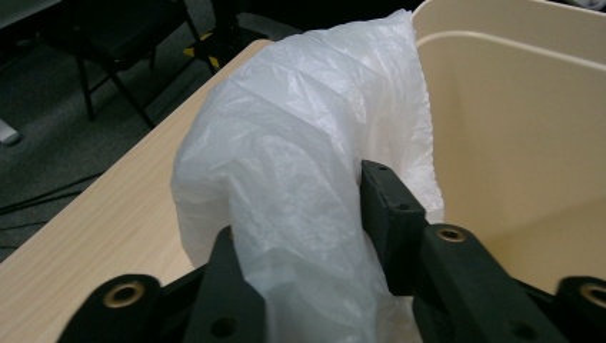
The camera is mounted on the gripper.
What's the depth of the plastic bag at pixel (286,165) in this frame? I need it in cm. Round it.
roughly 8 cm
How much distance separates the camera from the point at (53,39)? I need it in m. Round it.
roughly 1.09 m
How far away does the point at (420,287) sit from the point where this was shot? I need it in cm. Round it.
roughly 8 cm
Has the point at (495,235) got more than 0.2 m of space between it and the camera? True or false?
true
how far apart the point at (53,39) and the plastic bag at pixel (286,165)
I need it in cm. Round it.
roughly 143 cm
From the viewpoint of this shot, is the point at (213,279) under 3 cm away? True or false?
false
